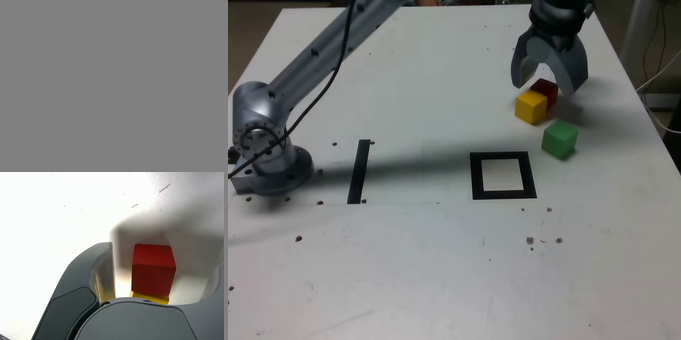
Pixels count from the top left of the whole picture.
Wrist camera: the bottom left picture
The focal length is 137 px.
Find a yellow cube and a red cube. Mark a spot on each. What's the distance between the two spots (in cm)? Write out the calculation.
Yellow cube: pixel (151, 297), depth ≈ 14.9 cm
Red cube: pixel (153, 268), depth ≈ 13.0 cm
Gap in the image plane ≈ 3.4 cm
Depth gap = 14.9 - 13.0 = 1.9 cm
Total distance = √(gap in the image plane² + depth gap²) = √(3.4² + 1.9²) = 3.9 cm
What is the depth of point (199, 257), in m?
0.154
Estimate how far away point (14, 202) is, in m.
0.167
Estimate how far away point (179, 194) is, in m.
0.124
